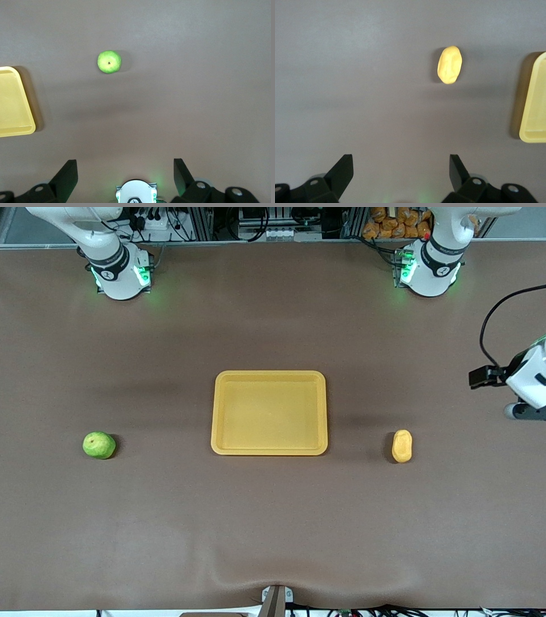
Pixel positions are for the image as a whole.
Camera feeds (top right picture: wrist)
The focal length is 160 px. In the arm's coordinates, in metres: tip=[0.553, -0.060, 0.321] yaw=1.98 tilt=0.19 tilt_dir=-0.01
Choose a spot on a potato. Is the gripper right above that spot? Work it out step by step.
Potato: at (449, 65)
Going straight down, the gripper lands at: (416, 97)
Offset right in the image ≈ 0.079 m
Offset up in the image ≈ 0.088 m
Image right, in the arm's axes = (cos(yaw), sin(yaw)) = (cos(1.98), sin(1.98)) = (-0.398, 0.917)
Image up, in the arm's axes = (-sin(yaw), cos(yaw)) = (-0.917, -0.398)
Move = offset right * image right + offset up * image up = 0.079 * (-0.398, 0.917) + 0.088 * (-0.917, -0.398) = (-0.112, 0.037) m
Goal = tip + move = (0.553, -0.060) + (-0.112, 0.037) = (0.441, -0.023) m
Length of the move = sqrt((-0.112)^2 + 0.037^2) = 0.118 m
Lined up (within 0.02 m)? 0.118 >= 0.02, so no
